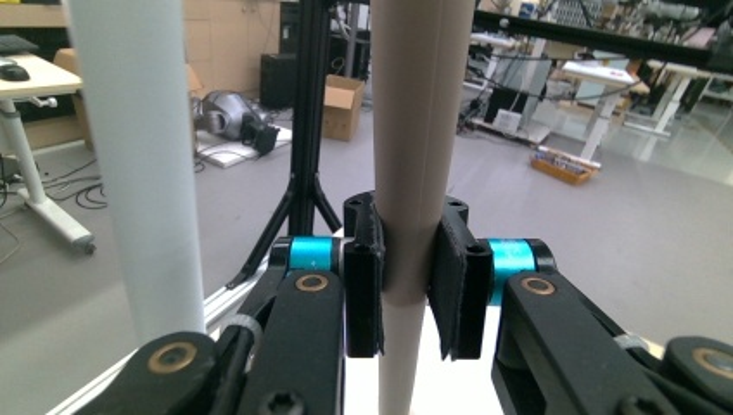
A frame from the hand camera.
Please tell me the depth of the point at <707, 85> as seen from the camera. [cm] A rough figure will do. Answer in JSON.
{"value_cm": 546}
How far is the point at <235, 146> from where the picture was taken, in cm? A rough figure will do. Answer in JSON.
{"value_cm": 228}
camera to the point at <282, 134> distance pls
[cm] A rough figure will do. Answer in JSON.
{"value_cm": 260}
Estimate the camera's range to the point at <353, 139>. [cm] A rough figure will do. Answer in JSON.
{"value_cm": 274}
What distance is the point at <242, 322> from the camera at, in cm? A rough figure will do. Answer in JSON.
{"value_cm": 7}
